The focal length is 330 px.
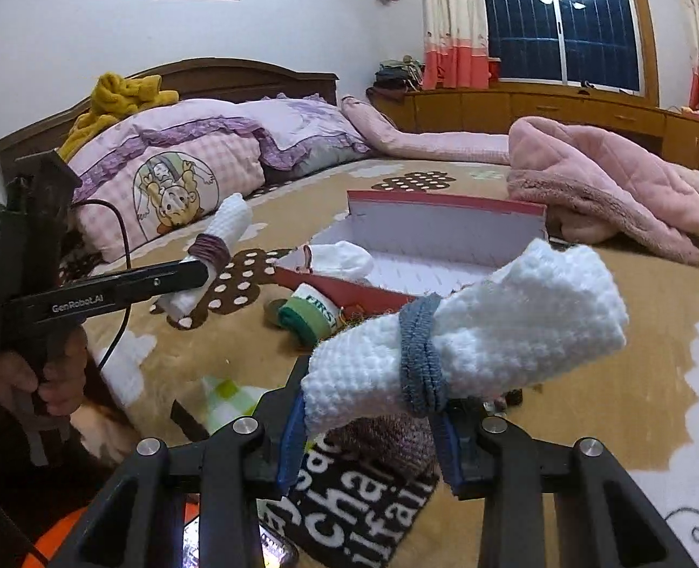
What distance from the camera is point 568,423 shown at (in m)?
0.18

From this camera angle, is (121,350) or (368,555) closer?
(368,555)

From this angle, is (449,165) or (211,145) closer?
(211,145)

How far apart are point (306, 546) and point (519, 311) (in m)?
0.18

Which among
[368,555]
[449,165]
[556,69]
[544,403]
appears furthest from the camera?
[556,69]

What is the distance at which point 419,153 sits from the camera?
1.18 m

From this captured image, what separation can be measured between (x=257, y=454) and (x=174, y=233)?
86.0 cm

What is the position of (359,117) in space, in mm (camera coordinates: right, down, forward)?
(36, -719, 1314)

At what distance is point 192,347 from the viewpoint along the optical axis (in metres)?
0.34

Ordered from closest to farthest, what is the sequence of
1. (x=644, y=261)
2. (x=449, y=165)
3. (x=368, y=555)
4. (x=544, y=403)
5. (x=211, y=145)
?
(x=368, y=555)
(x=544, y=403)
(x=644, y=261)
(x=211, y=145)
(x=449, y=165)

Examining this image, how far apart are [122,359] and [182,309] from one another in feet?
0.75

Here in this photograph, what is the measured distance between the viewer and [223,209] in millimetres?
244

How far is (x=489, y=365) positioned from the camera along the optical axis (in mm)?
75

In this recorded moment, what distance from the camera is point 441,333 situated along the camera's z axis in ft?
0.28

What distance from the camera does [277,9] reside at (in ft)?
5.09

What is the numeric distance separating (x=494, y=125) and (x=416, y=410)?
2482 mm

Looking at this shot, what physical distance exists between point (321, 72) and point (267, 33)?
548mm

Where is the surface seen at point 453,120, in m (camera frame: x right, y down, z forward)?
(0.767, -1.231, 2.194)

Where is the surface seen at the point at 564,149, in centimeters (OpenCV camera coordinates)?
(35.8, -22.7, 43.9)

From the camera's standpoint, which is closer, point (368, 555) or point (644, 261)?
point (368, 555)

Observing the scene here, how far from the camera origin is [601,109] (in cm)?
149.3

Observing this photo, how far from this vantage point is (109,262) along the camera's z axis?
0.66m

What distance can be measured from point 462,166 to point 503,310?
1070mm
